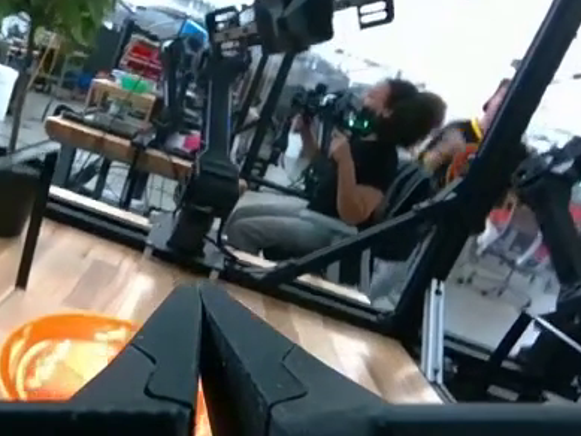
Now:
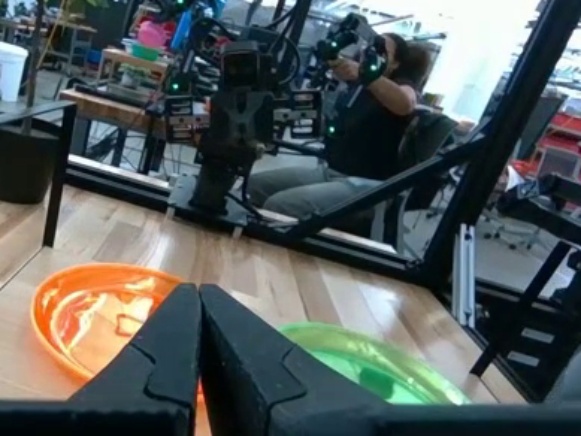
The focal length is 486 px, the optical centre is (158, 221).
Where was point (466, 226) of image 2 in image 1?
[437, 281]
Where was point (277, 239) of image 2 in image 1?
[252, 284]
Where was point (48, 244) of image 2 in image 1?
[21, 285]
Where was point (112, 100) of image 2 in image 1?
[99, 130]
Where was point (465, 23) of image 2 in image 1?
[444, 74]
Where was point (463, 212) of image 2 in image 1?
[435, 267]
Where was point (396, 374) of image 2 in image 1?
out of view
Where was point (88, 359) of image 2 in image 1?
hidden
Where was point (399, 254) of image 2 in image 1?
[372, 305]
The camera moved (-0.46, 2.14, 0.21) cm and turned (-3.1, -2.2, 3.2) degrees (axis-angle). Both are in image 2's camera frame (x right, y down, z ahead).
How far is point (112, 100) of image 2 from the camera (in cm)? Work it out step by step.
In image 1: (99, 130)
Lens distortion: small
Without the rotation = (99, 130) rotated by (3.1, 2.2, -3.2) degrees = (112, 106)
Shift in y = 106 - 100 = 6 px, too small to triangulate
Depth by eye ≈ 188.8 cm
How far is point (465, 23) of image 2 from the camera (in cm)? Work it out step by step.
In image 1: (444, 74)
Lens distortion: small
Without the rotation = (444, 74) rotated by (3.1, 2.2, -3.2) degrees = (466, 24)
Shift in x = 466 - 465 = 1 px, too small to triangulate
Depth by eye ≈ 425.5 cm
